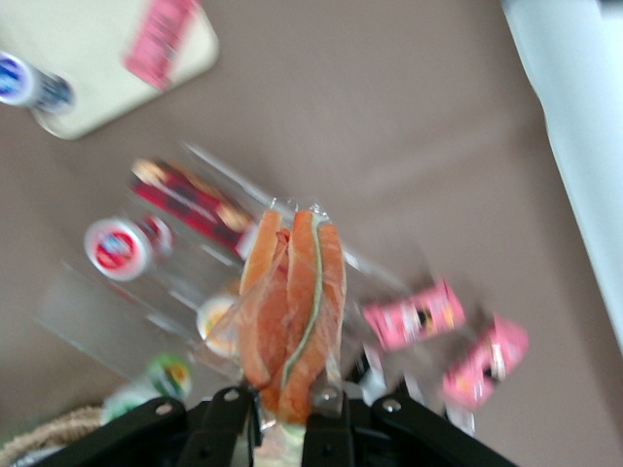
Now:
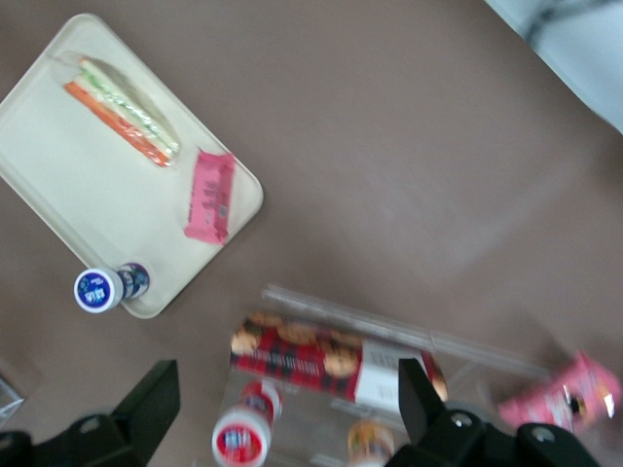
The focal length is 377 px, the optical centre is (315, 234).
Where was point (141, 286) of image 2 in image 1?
[62, 101]
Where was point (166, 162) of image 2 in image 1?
out of view
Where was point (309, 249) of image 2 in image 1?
[243, 122]
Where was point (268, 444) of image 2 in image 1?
[146, 258]
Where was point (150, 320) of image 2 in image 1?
[63, 142]
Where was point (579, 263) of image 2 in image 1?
[472, 212]
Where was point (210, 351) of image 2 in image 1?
[118, 191]
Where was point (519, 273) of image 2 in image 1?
[421, 205]
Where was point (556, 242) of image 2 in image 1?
[460, 188]
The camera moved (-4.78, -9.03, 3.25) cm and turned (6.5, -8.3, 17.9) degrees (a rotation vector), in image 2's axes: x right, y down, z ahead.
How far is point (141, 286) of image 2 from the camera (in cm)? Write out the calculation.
Same point in image 1: (62, 101)
Lens distortion: small
With the camera's turn undone = (62, 101) rotated by (-6.5, 8.3, -17.9) degrees = (120, 222)
Shift in y = 222 - 286 = -64 px
Pixels from centre = 222 - 234 = -12 px
Depth = (focal length * move down - pixels from centre * move ahead) / shift = (377 * (-9.03) - (-12) * 3.25) / (-64) = (-3404.31 - (-39)) / (-64) = -3365.31 / (-64) = 52.6 cm
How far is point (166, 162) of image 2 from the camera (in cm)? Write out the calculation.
Same point in image 1: out of view, so can't triangulate
Estimated depth ≈ 52.2 cm
